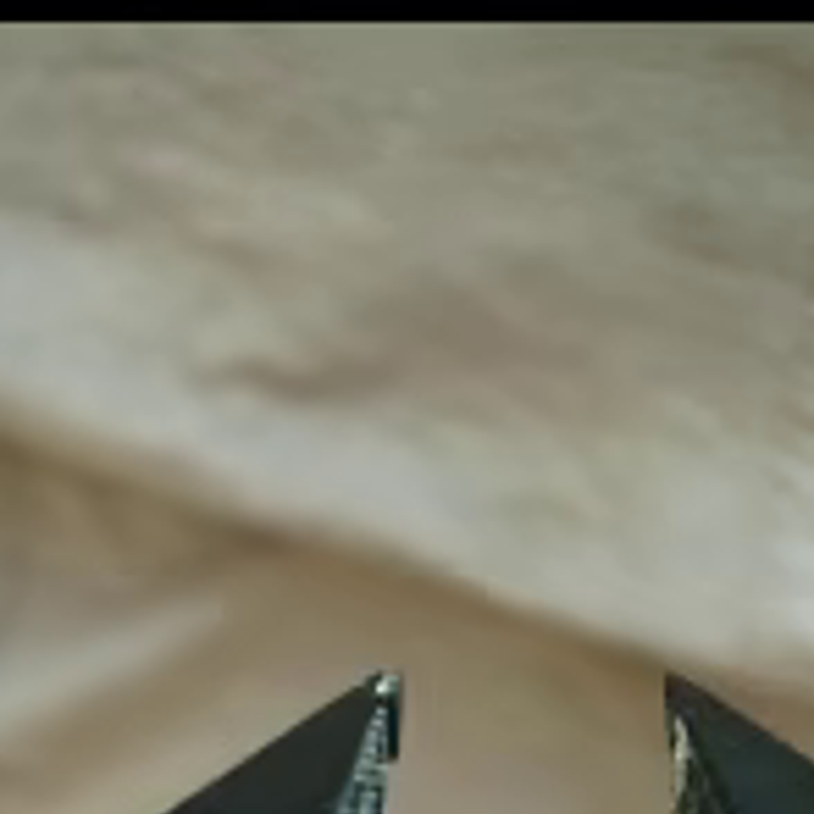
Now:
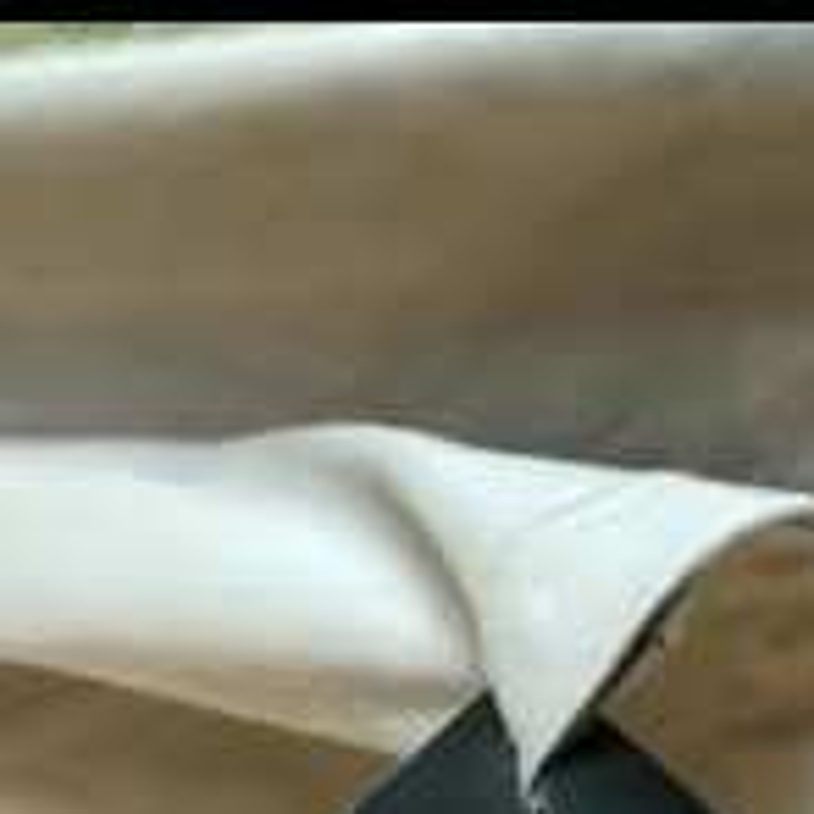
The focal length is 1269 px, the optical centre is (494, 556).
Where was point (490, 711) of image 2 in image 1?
on the gripper
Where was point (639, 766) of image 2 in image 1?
on the gripper
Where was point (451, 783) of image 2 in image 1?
on the gripper
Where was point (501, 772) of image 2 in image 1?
on the gripper
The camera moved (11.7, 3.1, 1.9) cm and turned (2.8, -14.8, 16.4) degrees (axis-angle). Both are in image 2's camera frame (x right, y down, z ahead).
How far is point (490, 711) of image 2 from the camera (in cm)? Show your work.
Match in image 1: it moves with the camera, so can't triangulate
Depth by eye ≈ 15.0 cm
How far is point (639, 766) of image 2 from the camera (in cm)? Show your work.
Match in image 1: it moves with the camera, so can't triangulate
Depth by eye ≈ 13.3 cm
